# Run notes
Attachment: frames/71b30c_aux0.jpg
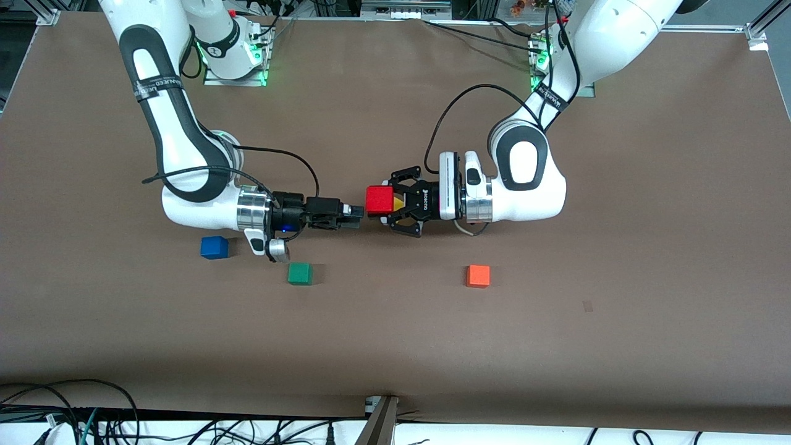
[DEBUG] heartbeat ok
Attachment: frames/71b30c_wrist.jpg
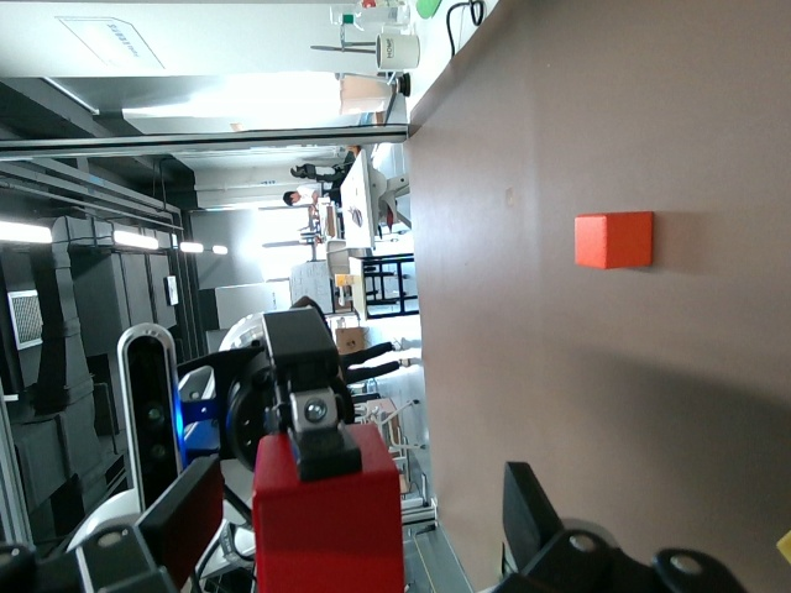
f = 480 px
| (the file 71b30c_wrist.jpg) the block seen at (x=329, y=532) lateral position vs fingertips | 11 millimetres to the left |
